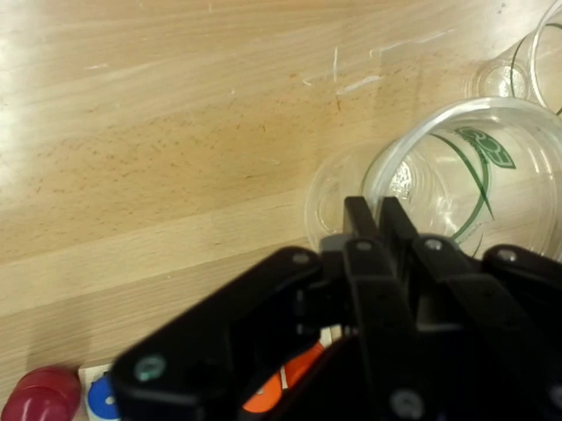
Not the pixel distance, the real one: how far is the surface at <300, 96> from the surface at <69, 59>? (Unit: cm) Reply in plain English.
They're about 18.7 cm apart.
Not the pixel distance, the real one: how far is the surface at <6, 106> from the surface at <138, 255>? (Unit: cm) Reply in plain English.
They're about 15.7 cm apart.
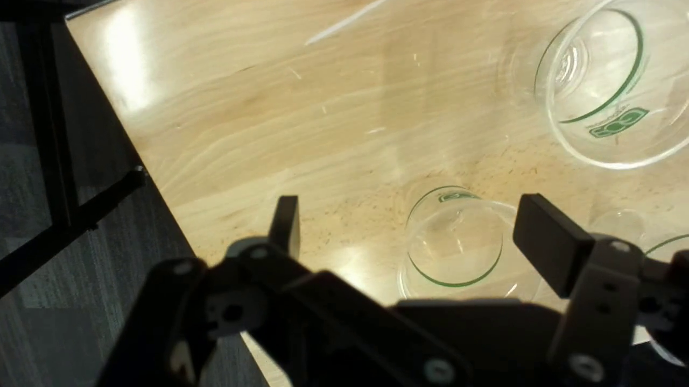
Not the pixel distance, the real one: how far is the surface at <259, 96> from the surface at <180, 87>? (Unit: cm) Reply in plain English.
They're about 6.2 cm apart.
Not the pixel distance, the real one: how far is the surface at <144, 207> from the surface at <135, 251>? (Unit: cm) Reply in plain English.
They're about 18.4 cm apart.
